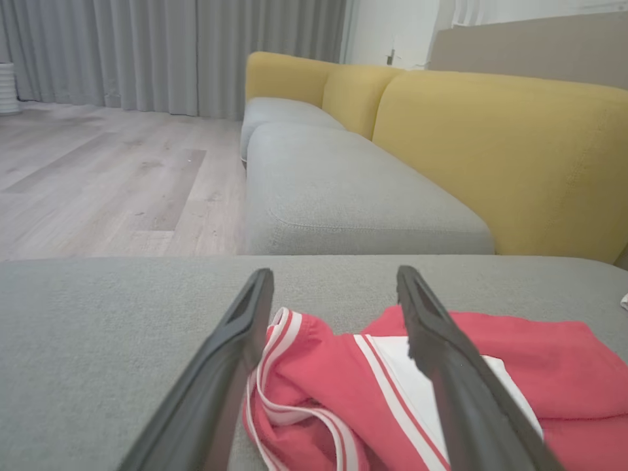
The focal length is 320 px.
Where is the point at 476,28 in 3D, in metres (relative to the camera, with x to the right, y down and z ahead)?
(0.718, -0.919, 1.377)

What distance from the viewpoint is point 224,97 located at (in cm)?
353.5

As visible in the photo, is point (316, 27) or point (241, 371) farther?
point (316, 27)

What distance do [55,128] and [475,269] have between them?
2977mm

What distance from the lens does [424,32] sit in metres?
1.795

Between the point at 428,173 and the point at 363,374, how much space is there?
1022 millimetres

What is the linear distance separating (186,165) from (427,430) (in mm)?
2023

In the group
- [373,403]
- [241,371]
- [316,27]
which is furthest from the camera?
[316,27]

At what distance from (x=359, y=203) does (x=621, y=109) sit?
1.804 feet

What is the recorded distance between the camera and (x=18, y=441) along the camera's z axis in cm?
19.2

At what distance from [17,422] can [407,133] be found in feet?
4.400

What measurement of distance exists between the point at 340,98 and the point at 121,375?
2.233m

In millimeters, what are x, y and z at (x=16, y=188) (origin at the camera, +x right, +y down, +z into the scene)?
(-1277, -204, 1394)

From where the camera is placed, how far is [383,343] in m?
0.257

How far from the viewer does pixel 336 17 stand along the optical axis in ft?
11.049

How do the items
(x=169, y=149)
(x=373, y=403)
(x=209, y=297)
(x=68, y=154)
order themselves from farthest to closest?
(x=169, y=149)
(x=68, y=154)
(x=209, y=297)
(x=373, y=403)

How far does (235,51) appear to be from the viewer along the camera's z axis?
335.7cm

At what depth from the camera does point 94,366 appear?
0.248 m

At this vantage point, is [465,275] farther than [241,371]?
Yes

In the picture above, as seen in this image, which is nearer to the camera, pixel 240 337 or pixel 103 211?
pixel 240 337

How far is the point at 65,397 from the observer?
222 millimetres

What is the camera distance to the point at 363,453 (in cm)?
17.6

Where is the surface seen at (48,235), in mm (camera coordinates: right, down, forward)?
(-901, -1, 1104)
